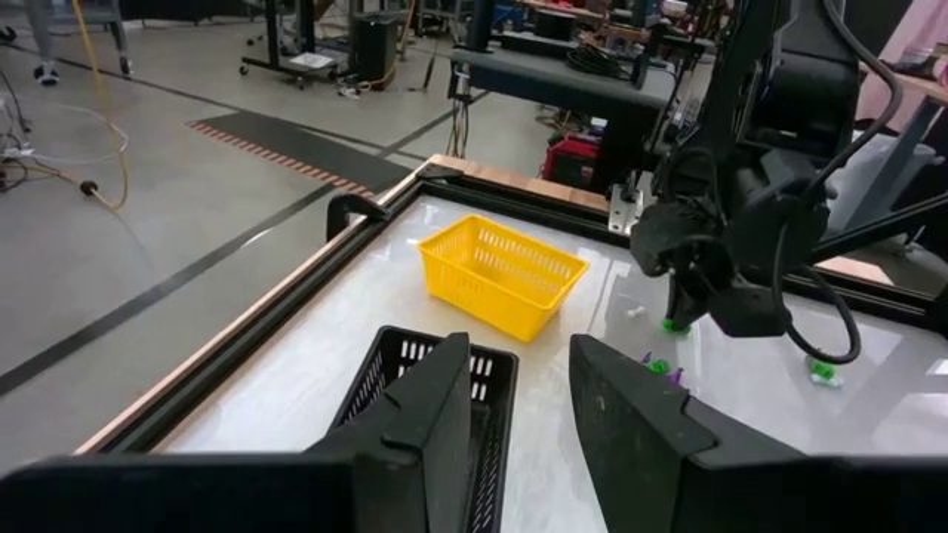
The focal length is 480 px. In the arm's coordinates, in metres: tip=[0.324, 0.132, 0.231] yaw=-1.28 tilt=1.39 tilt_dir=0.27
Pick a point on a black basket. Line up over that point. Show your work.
Black basket: at (400, 348)
Where the gripper would land: below the picture
Gap right in the picture ≈ -0.049 m
Gap up in the picture ≈ 0.214 m
Picture right, in the arm's axes = (cos(yaw), sin(yaw)) = (cos(-1.28), sin(-1.28)) = (0.287, -0.958)
Picture up, in the arm's axes = (-sin(yaw), cos(yaw)) = (0.958, 0.287)
Move = gap right · picture right + gap up · picture up = -0.049 · (0.287, -0.958) + 0.214 · (0.958, 0.287) = (0.191, 0.108) m
Goal = tip + move = (0.324, 0.132) + (0.191, 0.108) = (0.515, 0.240) m
Length of the move = √(0.191² + 0.108²) = 0.219 m
Lined up before the move (within 0.02 m)? 0.219 ≥ 0.02, so no
